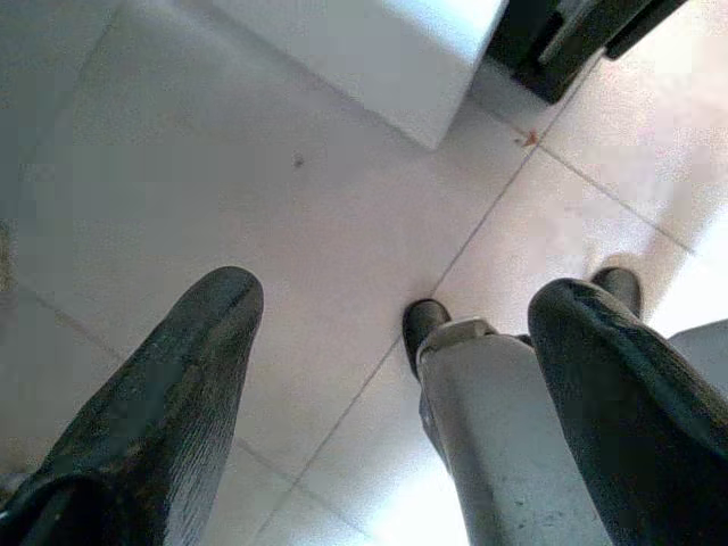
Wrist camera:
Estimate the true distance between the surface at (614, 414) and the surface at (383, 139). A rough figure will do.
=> about 0.56 m
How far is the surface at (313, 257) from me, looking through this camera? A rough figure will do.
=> about 0.62 m
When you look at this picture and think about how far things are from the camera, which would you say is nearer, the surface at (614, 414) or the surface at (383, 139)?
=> the surface at (614, 414)
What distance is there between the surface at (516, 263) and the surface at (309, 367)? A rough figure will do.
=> about 0.31 m
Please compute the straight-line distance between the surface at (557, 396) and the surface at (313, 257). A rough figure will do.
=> about 0.54 m
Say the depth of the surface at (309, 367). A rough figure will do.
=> about 0.63 m
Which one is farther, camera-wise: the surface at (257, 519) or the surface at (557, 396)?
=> the surface at (257, 519)
